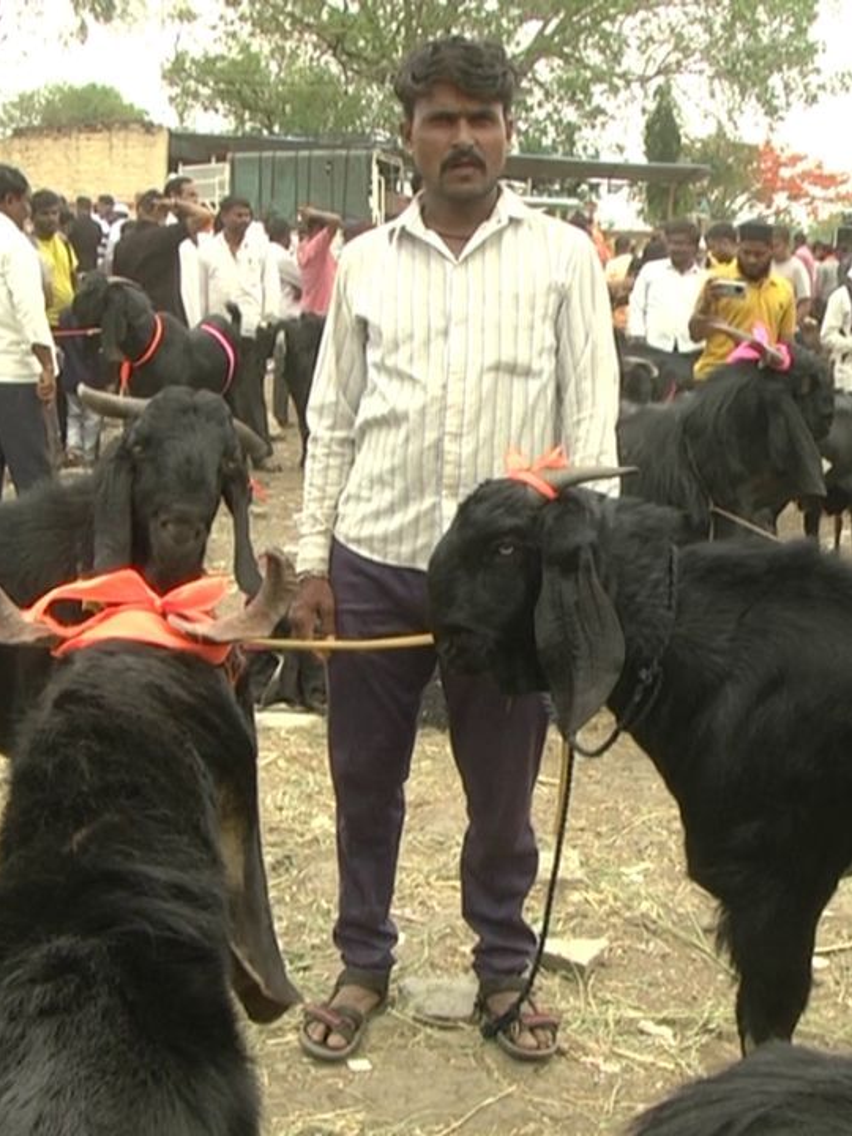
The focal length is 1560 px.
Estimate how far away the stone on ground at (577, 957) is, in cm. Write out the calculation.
Opposite edges: (543, 955), (606, 955)
Real span: about 18.9 cm
Span in the image = 606 - 543 = 63 px
Depth = focal length * real span / span in the image = 1560 * 18.9 / 63 = 468.0 cm
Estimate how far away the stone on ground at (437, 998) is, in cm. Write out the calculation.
Opposite edges: (397, 1001), (476, 1001)
Real span: about 21.7 cm
Span in the image = 476 - 397 = 79 px
Depth = focal length * real span / span in the image = 1560 * 21.7 / 79 = 428.5 cm
